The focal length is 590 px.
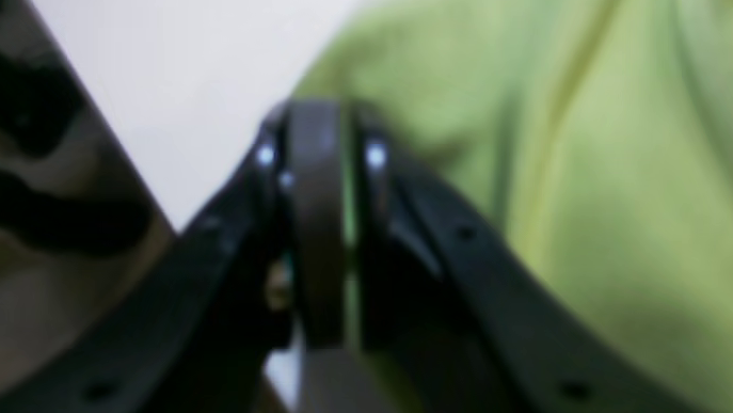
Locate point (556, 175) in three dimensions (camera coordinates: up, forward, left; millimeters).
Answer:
(7, 136, -43)

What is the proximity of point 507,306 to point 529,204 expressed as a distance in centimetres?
7.0

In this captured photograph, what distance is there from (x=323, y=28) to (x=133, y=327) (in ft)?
0.378

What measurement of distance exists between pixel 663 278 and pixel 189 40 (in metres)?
0.141

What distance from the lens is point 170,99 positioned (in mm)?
169

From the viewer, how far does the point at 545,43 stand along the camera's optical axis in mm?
141

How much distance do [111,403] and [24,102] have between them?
106.9 cm

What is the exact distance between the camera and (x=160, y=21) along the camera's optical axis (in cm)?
17.9

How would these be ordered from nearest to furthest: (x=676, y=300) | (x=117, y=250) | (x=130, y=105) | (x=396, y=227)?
(x=396, y=227) → (x=676, y=300) → (x=130, y=105) → (x=117, y=250)

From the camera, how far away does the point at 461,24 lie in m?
0.150

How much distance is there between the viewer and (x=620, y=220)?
12.9 centimetres

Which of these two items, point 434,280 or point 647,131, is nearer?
point 434,280

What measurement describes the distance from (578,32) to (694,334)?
7.1 cm

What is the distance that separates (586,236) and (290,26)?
9.6 cm

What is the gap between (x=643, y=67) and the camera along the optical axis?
13.6 centimetres

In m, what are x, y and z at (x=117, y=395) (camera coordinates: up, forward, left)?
(-0.018, 0.055, 0.024)

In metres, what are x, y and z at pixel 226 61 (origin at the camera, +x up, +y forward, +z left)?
(0.042, 0.167, 0.041)

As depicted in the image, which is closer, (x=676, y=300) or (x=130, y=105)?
(x=676, y=300)

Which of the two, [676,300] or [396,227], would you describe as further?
[676,300]

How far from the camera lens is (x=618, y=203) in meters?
0.130

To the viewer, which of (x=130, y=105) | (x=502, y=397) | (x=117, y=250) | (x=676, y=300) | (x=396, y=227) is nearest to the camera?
(x=502, y=397)

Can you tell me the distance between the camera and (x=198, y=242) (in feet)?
0.264

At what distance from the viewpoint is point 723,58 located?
5.06 inches
